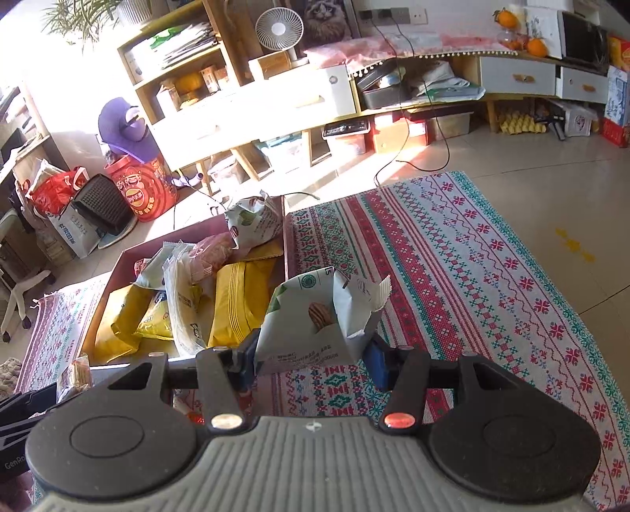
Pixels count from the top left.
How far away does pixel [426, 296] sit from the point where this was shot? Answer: 239 mm
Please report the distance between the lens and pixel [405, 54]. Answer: 787 mm
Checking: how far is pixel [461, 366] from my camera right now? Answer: 78 mm
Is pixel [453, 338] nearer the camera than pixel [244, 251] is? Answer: yes
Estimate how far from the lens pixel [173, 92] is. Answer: 870 mm
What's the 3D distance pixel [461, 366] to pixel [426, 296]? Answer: 169 mm
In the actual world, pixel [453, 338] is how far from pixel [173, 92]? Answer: 1162 mm
